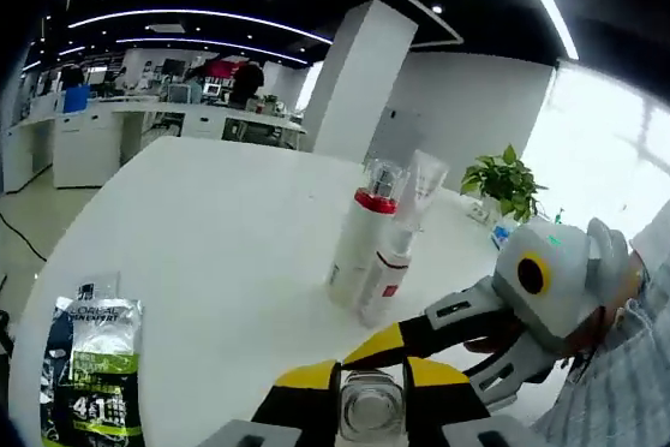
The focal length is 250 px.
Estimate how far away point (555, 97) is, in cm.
155.1
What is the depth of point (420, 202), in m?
0.27
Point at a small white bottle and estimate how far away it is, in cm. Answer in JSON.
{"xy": [390, 264], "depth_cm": 23.8}
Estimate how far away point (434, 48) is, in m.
2.60
